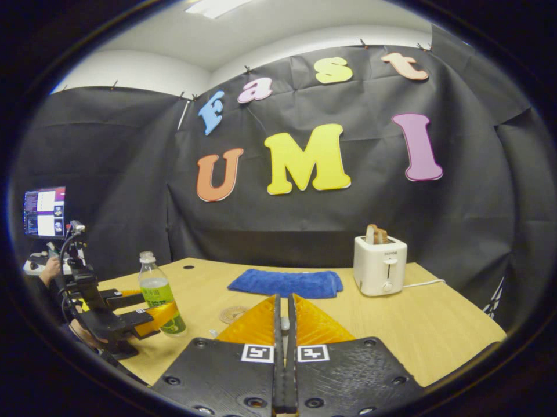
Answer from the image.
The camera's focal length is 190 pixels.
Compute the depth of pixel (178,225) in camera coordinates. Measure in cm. Depth: 105.8 cm.
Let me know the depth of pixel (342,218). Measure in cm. It's roughly 64.8 cm from the lens.
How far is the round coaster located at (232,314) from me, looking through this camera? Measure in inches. Around 14.8 in.
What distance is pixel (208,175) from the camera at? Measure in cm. About 96.5 cm from the camera.
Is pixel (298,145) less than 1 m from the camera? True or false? true
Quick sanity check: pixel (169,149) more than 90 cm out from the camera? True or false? true
